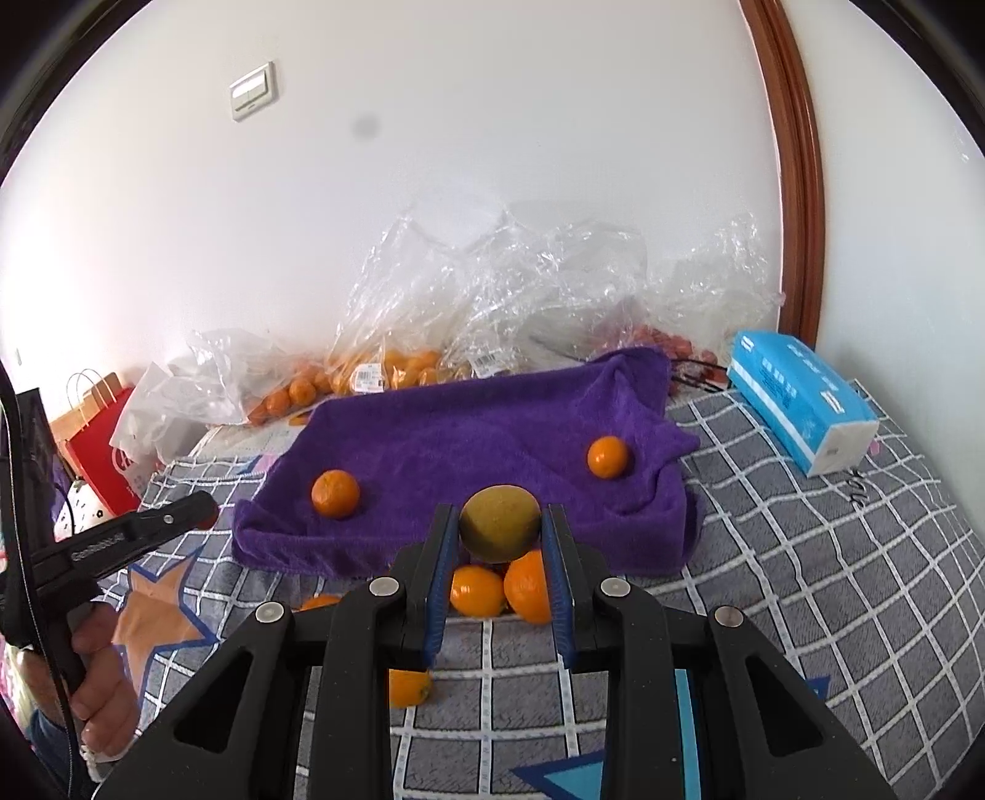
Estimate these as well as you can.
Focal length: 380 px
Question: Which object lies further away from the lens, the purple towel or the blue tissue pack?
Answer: purple towel

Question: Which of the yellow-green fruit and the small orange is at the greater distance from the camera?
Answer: small orange

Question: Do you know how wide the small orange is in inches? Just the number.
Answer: 1.3

